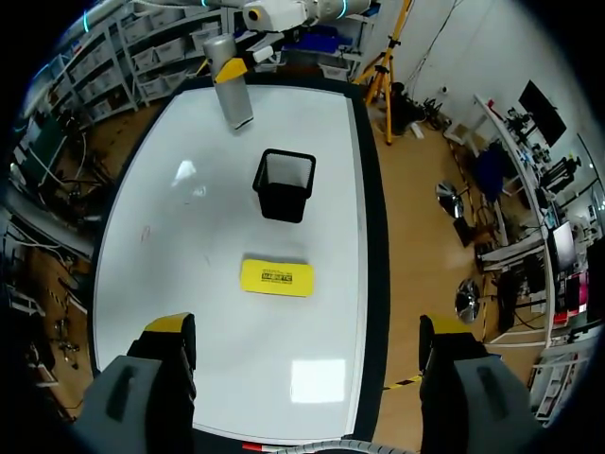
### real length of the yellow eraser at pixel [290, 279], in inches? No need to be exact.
Around 4 in, longest side.

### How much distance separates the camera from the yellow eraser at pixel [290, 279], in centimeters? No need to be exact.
29 cm from the camera.

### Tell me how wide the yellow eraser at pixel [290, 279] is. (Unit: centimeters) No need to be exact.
Roughly 5 cm.

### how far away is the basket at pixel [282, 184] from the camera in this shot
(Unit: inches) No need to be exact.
14 in, roughly.

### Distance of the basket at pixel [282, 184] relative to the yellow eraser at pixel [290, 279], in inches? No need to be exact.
I'd say 7 in.

